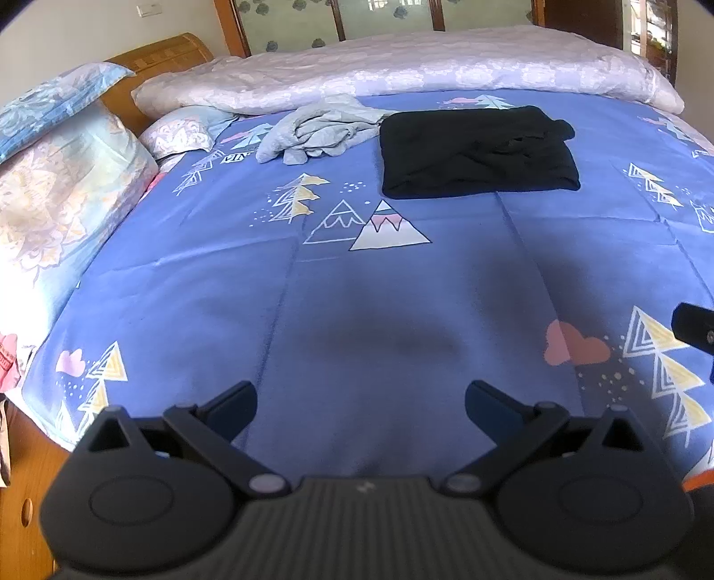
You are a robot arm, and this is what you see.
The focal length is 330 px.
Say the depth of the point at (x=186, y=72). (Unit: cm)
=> 103.0
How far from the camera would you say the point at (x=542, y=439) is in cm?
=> 7.3
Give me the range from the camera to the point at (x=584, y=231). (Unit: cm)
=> 33.6
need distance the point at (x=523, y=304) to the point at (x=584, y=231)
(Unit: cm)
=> 15.9
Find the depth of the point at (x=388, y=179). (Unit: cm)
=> 42.1
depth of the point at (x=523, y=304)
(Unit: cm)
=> 28.5
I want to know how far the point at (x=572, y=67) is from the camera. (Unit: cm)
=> 64.3
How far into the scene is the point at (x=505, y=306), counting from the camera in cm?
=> 28.9
